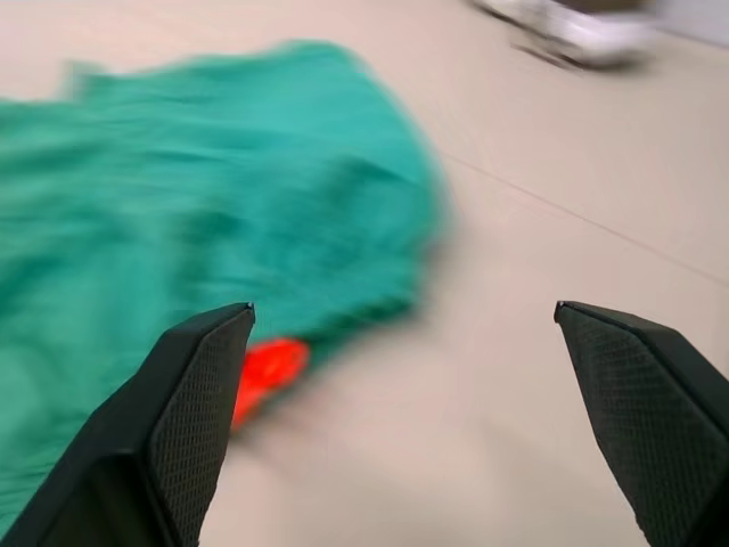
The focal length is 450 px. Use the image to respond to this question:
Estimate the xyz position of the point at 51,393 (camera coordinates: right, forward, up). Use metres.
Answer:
(-0.124, 0.180, -0.049)

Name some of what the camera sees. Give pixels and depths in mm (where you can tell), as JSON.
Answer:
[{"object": "shorts", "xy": [205, 194]}, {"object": "tag", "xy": [269, 369], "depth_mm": 185}]

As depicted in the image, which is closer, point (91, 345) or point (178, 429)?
point (178, 429)

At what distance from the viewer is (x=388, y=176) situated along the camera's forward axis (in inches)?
10.26

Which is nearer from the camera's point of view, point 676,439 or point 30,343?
point 676,439

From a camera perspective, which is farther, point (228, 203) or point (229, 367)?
point (228, 203)

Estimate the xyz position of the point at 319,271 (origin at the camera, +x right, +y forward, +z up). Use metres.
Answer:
(-0.019, 0.224, 0.001)

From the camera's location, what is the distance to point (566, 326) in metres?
0.10

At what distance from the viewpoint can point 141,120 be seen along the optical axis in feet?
1.06

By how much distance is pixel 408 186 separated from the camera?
260 mm

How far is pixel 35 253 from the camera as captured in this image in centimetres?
23.6

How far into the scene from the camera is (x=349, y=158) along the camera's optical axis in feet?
0.84

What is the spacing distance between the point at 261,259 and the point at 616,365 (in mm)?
176

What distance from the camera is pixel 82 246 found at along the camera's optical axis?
0.24 m

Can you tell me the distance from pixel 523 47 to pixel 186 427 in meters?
0.53

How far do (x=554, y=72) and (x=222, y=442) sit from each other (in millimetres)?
486

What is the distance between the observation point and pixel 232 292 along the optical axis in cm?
21.2

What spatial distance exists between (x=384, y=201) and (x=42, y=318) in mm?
178
